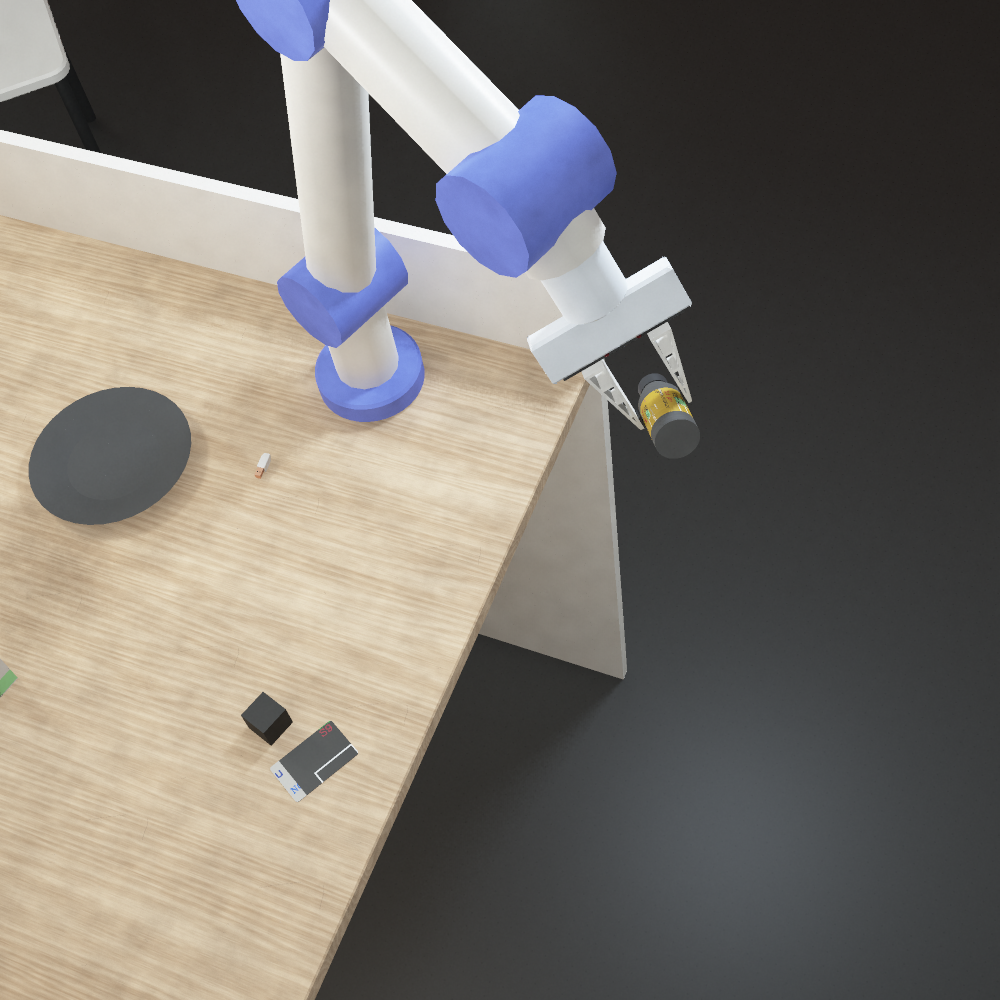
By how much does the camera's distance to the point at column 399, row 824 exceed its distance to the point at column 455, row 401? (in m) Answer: It's 0.70 m farther away.
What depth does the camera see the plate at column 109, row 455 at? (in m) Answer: 1.84 m from the camera.
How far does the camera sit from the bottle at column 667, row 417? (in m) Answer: It's 1.33 m away.
